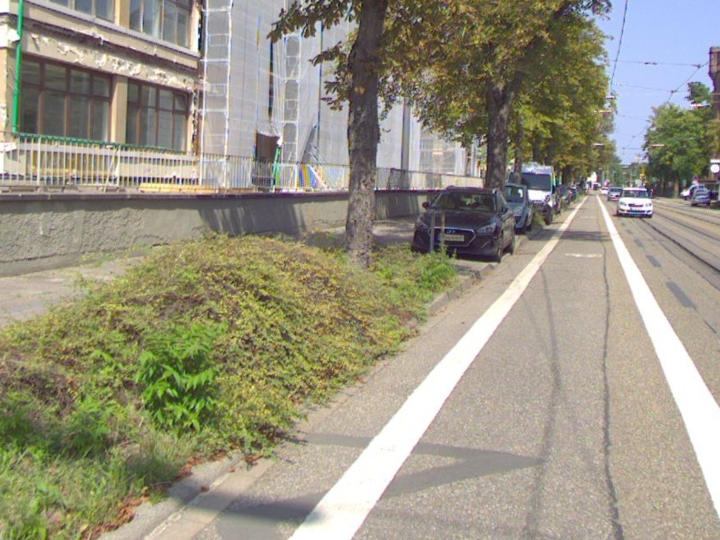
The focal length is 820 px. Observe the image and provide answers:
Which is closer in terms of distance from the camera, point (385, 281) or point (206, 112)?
point (385, 281)

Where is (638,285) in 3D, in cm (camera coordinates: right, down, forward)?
(407, 18, 1286)

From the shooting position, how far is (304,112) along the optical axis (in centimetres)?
3924

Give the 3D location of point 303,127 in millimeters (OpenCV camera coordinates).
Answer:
(-2751, -6616, 39318)

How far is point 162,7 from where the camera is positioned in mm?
30419

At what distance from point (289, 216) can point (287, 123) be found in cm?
2354

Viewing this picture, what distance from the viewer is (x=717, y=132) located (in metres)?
82.7

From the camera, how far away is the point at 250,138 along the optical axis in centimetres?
3530

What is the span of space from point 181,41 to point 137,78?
4.34 metres

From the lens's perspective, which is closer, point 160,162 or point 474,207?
point 474,207

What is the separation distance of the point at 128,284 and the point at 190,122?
2853 cm

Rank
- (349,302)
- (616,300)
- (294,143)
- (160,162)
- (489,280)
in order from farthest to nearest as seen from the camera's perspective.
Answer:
(294,143) > (160,162) > (489,280) > (616,300) > (349,302)

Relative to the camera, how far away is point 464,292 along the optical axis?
468 inches

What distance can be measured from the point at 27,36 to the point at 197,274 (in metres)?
19.8

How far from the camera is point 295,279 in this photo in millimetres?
6881

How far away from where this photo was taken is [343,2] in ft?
34.6

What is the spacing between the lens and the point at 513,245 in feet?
65.1

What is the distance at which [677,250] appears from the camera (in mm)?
20332

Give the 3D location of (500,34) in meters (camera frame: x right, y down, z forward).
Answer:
(3.20, -5.21, 18.93)

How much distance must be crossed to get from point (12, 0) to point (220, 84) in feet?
46.7

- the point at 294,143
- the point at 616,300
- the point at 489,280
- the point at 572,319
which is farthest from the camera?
the point at 294,143

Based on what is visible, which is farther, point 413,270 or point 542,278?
point 542,278

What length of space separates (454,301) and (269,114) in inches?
1100
